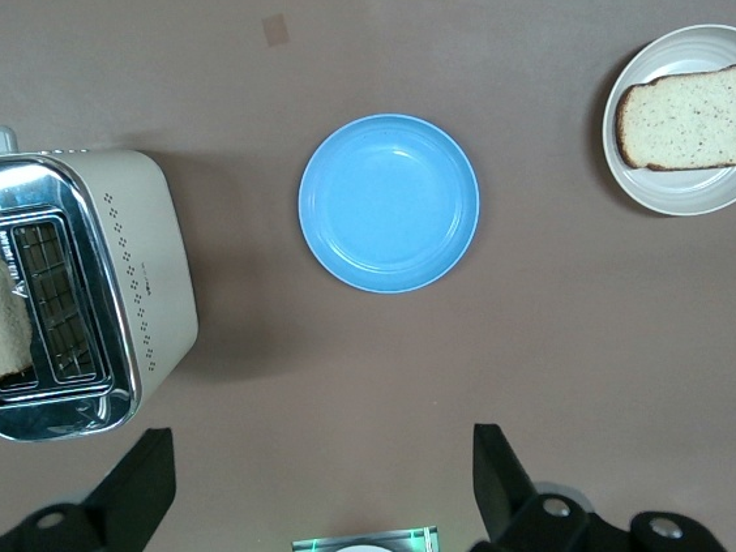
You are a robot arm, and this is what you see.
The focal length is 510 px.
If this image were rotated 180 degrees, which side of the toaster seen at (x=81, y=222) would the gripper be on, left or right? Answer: Left
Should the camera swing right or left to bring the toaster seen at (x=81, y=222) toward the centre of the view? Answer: Left
